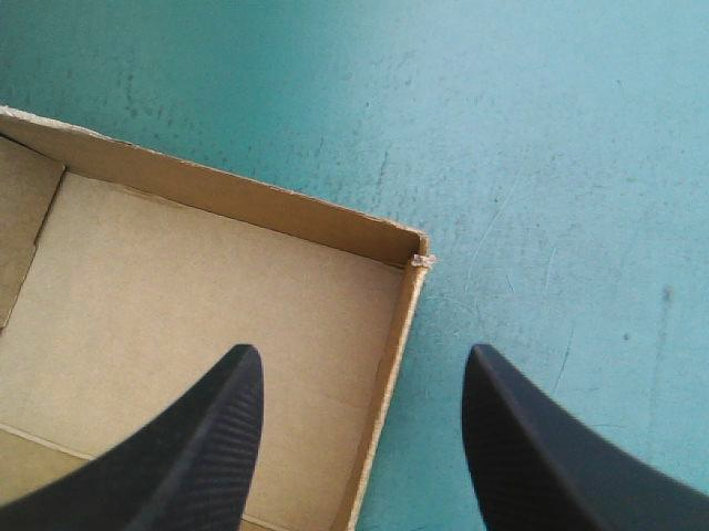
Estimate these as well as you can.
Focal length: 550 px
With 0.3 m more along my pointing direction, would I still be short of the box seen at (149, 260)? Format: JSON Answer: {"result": false}
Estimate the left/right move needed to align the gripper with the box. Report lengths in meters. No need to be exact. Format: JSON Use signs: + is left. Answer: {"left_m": 0.14}
